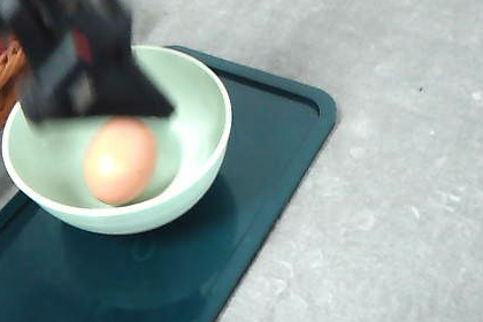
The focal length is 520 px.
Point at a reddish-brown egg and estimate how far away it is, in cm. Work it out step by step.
Pixel: (120, 161)
Edge pixels: (82, 162), (155, 162)
Size in the image = 155 - 82 = 73 px
Physical size ≈ 4.4 cm
Distance = focal length · physical size / size in the image = 520 · 4.4 / 73 = 31.3 cm
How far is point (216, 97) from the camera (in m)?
0.31
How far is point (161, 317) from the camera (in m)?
0.29
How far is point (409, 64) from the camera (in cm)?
39.3
